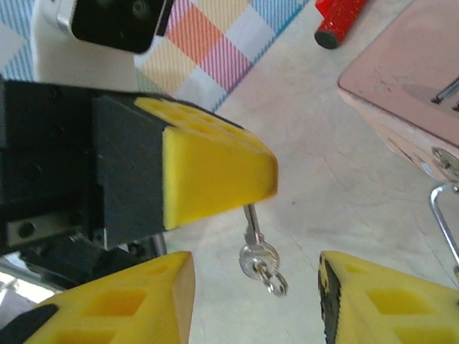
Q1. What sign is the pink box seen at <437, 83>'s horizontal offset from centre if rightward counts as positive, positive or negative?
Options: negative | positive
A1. positive

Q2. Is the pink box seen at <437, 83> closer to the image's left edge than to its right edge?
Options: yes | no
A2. no

